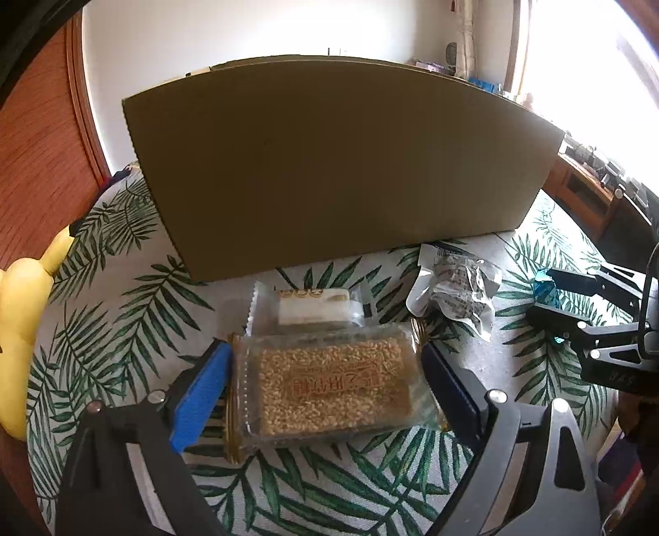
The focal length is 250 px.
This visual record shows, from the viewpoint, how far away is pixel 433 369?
93 mm

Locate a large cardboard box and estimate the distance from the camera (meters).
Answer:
(330, 165), 0.112 meters

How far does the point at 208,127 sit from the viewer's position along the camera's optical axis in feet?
0.26

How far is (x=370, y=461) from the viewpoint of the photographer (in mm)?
91

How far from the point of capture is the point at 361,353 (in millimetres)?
109

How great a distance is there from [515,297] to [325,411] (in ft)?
0.53

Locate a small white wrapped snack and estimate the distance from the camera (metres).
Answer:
(315,307), 0.130 metres

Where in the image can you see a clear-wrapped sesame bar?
(330,388)

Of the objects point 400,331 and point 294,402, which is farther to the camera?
point 400,331

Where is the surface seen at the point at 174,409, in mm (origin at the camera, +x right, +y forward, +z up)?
(-48, 61, -43)

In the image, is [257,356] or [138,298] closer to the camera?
[257,356]

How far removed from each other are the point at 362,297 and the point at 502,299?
0.11 m

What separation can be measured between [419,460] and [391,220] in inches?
5.42

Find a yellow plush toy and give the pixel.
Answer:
(21, 330)

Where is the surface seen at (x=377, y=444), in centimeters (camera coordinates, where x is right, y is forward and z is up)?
(2.3, 9.7, -8.0)

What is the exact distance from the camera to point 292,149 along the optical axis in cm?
10.0

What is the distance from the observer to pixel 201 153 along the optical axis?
89mm

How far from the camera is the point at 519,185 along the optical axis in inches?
6.13

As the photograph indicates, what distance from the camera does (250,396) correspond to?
93 mm

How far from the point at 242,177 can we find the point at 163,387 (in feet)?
0.38

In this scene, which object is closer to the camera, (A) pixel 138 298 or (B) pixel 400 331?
(B) pixel 400 331
